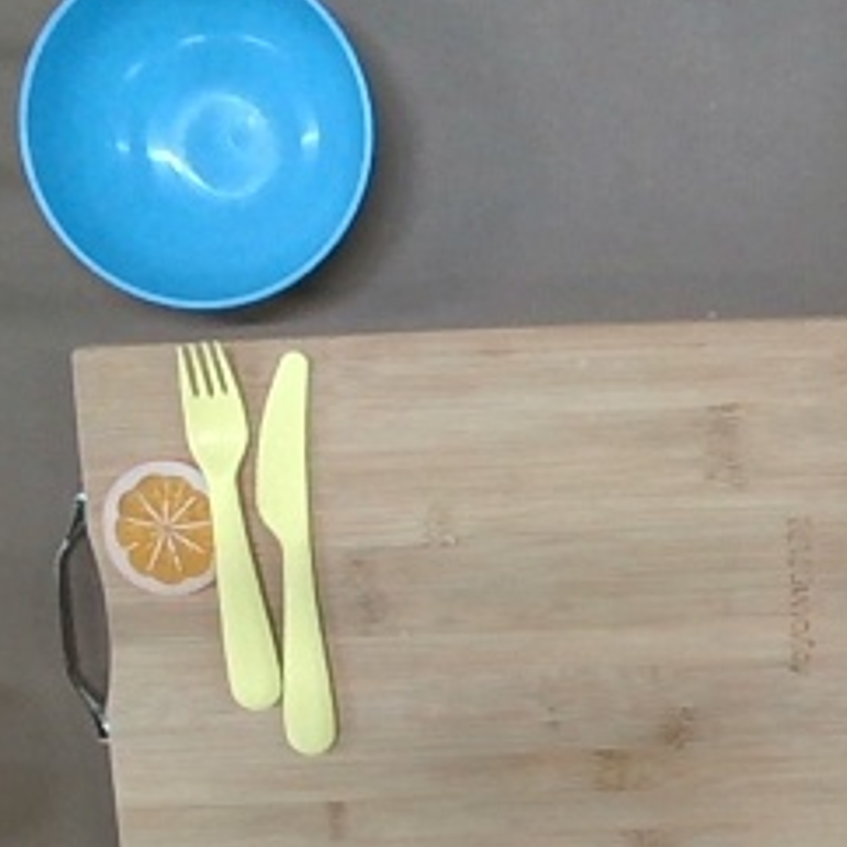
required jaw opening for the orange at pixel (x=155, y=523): 1.8 inches
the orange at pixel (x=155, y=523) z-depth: 22.6 inches
